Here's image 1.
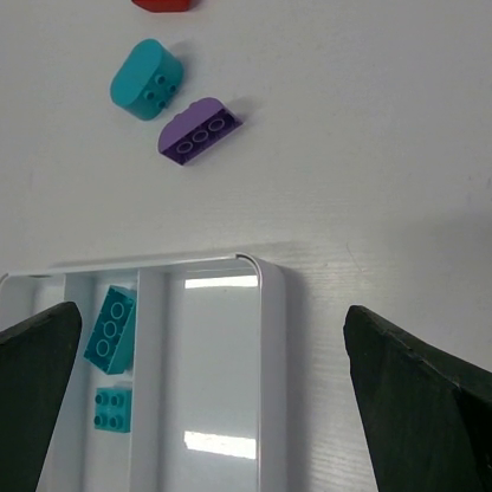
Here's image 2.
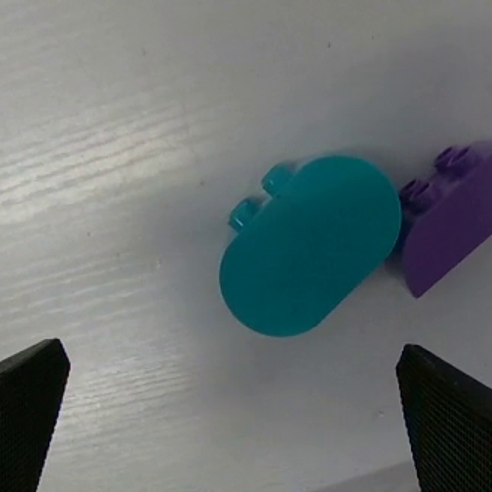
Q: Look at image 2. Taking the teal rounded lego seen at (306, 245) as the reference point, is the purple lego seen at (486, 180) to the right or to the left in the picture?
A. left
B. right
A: B
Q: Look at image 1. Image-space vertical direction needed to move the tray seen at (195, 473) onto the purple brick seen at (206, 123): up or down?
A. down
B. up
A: B
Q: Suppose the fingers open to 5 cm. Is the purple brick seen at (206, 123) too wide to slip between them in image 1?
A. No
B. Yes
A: A
